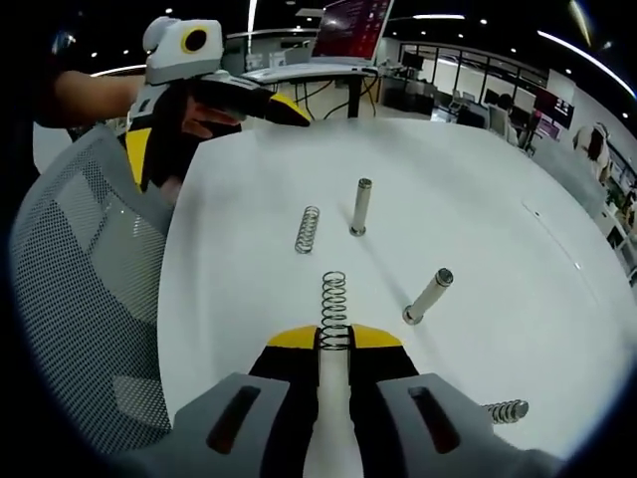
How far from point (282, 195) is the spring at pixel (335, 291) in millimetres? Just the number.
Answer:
143
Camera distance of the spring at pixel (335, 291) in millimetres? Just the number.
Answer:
165
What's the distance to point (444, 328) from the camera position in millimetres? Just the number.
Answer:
140
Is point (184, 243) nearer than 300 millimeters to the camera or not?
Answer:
yes
